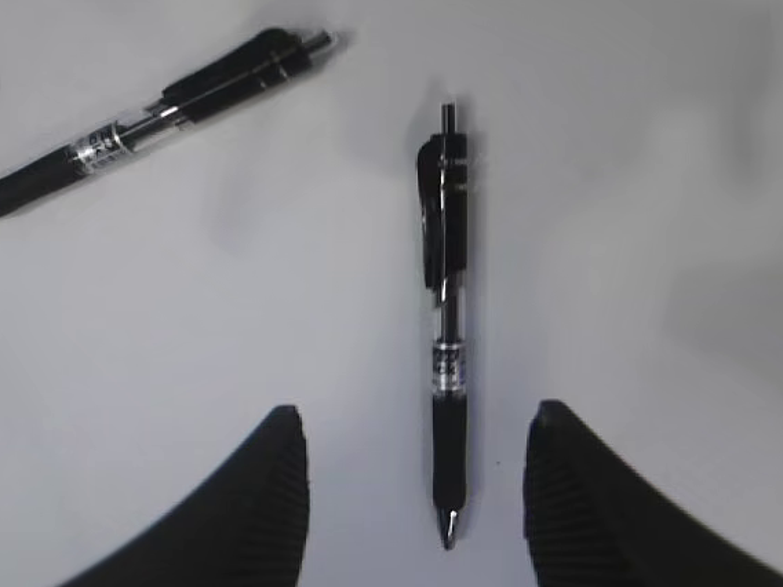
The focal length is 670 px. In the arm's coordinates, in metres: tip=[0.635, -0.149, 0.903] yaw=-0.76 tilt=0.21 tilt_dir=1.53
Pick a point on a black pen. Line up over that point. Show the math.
Black pen: at (448, 321)
Where the gripper would land: (448, 280)
Error right in the image ≈ 0.000 m
Error up in the image ≈ -0.013 m
Image right, in the arm's axes = (cos(yaw), sin(yaw)) = (cos(-0.76), sin(-0.76)) = (0.725, -0.689)
Image up, in the arm's axes = (-sin(yaw), cos(yaw)) = (0.689, 0.725)
Move = error right · image right + error up · image up = 0.000 · (0.725, -0.689) + (-0.013) · (0.689, 0.725) = (-0.009, -0.009) m
Goal = tip + move = (0.635, -0.149) + (-0.009, -0.009) = (0.626, -0.158) m
Distance to move = √((-0.009)² + (-0.009)²) = 0.013 m
Lined up already (within 0.02 m)? 0.013 < 0.02, so yes
